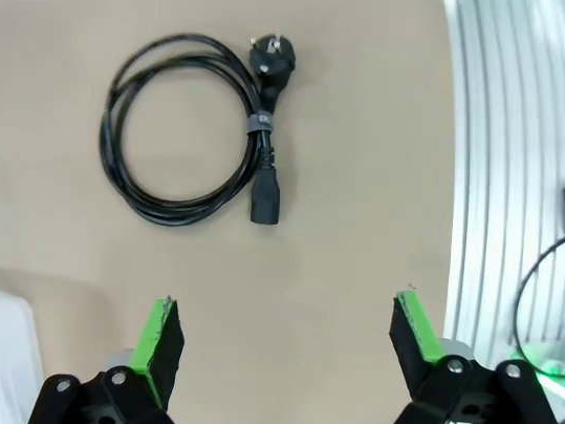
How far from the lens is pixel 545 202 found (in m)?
0.433

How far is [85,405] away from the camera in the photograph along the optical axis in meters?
0.085

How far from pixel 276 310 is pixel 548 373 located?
0.403 meters

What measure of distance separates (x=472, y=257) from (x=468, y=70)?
248 millimetres

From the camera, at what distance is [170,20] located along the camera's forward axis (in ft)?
1.067

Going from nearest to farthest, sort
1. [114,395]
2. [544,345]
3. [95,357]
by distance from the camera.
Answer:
1. [114,395]
2. [95,357]
3. [544,345]

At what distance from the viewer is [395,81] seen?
12.13 inches

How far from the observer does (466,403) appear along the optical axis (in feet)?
0.291

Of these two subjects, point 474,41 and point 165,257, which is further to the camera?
point 474,41

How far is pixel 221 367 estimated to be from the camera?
31.7cm

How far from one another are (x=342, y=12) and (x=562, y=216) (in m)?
0.406

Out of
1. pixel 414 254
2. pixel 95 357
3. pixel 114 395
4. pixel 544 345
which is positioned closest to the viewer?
pixel 114 395

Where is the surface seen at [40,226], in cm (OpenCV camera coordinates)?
(-24.8, 1.5, 33.4)

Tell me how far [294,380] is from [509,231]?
0.338m

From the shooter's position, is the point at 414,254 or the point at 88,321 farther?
the point at 88,321

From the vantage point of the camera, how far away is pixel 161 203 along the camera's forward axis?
319mm

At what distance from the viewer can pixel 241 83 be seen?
0.316 m

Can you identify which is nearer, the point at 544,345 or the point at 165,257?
the point at 165,257

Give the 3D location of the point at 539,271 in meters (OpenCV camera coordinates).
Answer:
(0.351, 0.082, 0.432)

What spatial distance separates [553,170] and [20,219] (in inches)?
26.28

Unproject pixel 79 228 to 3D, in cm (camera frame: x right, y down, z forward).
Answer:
(-19.6, 1.6, 33.0)

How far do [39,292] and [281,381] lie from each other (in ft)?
0.859

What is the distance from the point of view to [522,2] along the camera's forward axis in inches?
17.09
